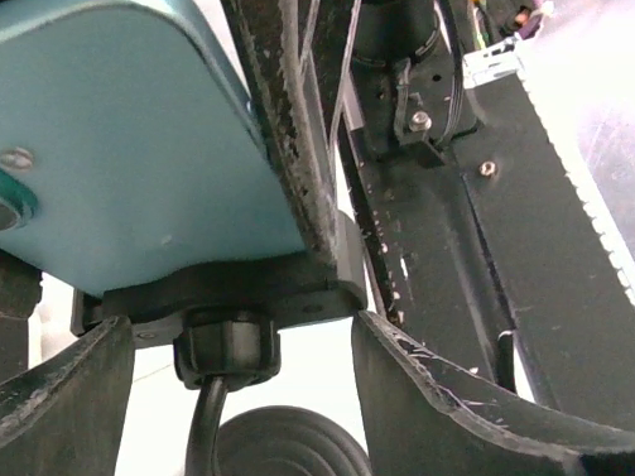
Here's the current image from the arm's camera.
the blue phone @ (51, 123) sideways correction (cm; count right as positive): -2.9
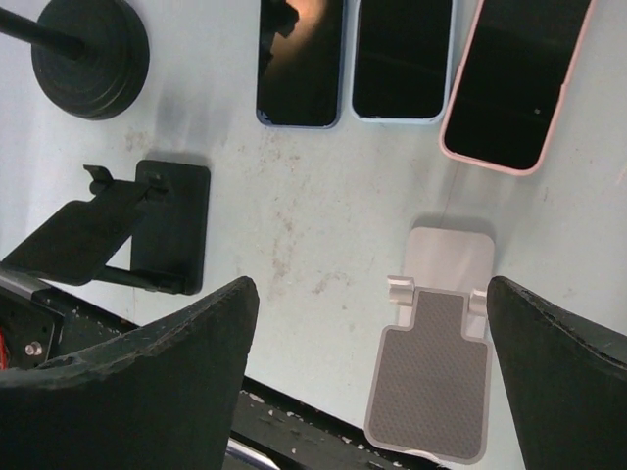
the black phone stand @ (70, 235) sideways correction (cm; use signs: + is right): -20.3
